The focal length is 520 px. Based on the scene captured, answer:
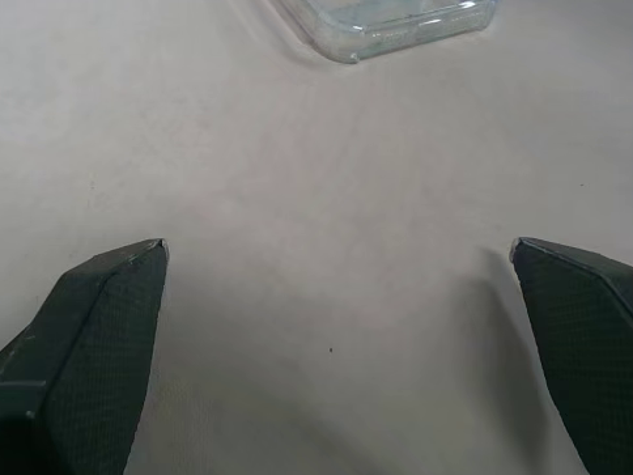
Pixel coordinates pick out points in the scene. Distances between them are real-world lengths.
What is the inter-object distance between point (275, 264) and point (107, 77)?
0.231 feet

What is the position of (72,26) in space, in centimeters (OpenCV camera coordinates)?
(-6.9, -6.0, 14.2)

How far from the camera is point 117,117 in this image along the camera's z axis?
0.126 m

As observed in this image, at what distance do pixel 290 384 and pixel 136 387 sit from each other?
29mm

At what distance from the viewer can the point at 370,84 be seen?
14.1 centimetres

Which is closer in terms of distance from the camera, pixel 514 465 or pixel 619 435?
pixel 619 435

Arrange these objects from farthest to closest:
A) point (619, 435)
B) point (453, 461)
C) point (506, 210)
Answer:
point (506, 210), point (453, 461), point (619, 435)

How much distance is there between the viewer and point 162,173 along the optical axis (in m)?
0.118

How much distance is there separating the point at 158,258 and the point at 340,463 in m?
0.049

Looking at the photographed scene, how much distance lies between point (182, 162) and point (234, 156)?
0.012 m

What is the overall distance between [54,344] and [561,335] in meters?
0.074

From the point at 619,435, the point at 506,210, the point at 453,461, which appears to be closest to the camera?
the point at 619,435

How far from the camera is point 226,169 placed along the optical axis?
121 mm

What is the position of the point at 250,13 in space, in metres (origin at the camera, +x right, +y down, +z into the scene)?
(-0.020, -0.067, 0.154)

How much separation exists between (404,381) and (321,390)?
16 millimetres

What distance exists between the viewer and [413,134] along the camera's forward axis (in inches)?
5.22

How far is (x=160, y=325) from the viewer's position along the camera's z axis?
99 mm

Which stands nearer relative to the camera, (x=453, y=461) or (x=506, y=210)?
(x=453, y=461)

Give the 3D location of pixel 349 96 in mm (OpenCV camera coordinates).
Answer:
(9, -38, 138)

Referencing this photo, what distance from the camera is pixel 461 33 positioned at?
0.158 metres

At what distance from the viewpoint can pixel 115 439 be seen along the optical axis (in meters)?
0.070

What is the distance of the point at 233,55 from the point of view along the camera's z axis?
14.2cm
